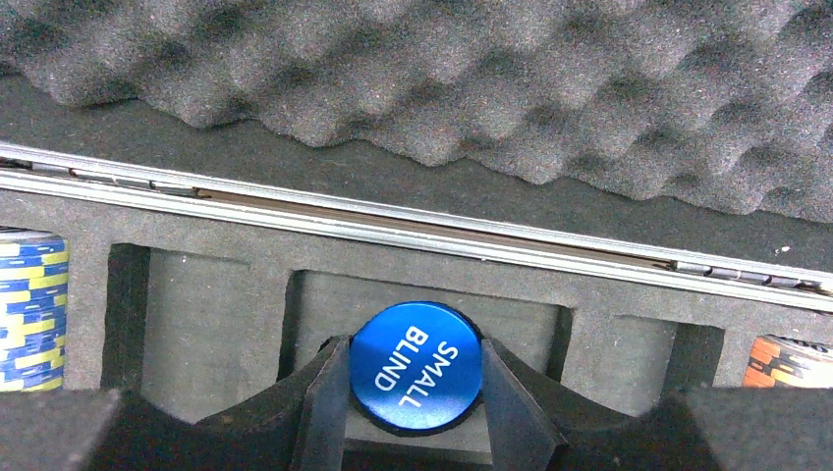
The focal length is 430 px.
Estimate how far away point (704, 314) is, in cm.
13.9
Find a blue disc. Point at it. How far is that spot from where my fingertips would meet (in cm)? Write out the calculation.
Where the fingertips would meet: pixel (417, 346), depth ≈ 14.6 cm
Blue disc: pixel (415, 348), depth ≈ 14.3 cm
Forward = object depth − fingertip depth = 14.3 − 14.6 = -0.3 cm
Right of the fingertips ≈ -0.1 cm
Down from the fingertips ≈ 0.0 cm
Distance = √(forward² + right² + down²) = √((-0.3)² + (-0.1)² + 0.0²) = 0.3 cm
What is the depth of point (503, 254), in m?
0.13
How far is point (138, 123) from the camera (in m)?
0.12
